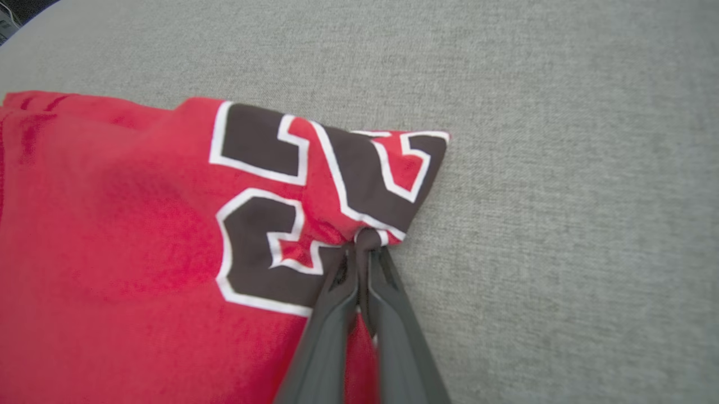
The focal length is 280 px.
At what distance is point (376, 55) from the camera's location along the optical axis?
133 mm

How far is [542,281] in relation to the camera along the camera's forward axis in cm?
8.2

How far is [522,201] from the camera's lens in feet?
0.302

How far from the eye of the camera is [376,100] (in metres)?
0.121

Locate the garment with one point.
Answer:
(124, 247)

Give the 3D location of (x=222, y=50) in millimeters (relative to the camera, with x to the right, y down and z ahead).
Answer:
(-86, -94, 170)

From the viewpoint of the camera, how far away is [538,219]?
0.089m

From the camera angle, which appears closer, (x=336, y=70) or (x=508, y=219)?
(x=508, y=219)

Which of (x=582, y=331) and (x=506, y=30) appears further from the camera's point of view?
(x=506, y=30)

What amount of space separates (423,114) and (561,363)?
9.4 centimetres

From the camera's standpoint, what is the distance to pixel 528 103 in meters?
0.106

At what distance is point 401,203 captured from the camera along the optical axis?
0.273ft

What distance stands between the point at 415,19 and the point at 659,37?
0.347 feet

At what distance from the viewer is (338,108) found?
4.87 inches

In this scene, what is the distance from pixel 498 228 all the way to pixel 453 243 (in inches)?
0.60

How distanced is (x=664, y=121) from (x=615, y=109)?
0.054ft

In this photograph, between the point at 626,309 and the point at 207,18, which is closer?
the point at 626,309

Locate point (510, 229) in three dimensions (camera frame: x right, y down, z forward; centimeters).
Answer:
(4.9, 0.9, 9.0)
